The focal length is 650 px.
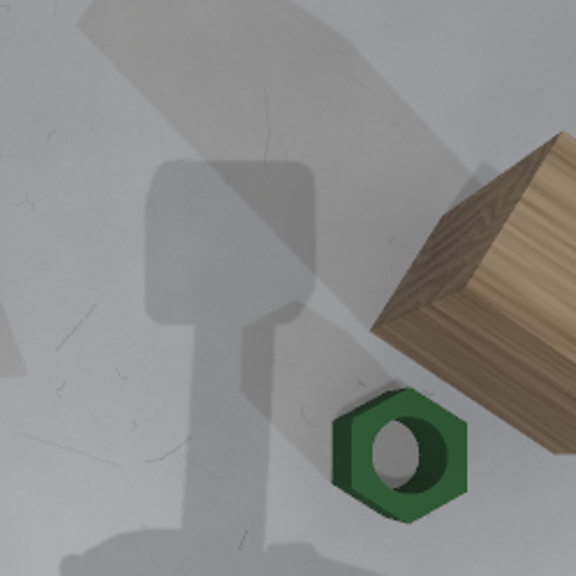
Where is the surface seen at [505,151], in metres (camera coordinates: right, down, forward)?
(0.051, -0.031, 0.182)

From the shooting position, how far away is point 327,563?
0.148 m

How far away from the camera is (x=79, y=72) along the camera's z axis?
0.526 feet

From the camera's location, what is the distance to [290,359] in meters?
0.157

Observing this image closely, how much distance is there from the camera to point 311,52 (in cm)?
17.6

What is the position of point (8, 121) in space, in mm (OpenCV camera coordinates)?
(-66, -39, 153)

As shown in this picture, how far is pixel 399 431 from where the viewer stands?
15.9 cm

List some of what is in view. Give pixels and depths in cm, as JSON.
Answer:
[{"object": "nut", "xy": [433, 454], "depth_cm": 15.2}]

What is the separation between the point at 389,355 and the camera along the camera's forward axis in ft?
0.535

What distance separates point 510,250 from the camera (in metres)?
0.126

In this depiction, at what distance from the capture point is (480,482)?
16.1cm
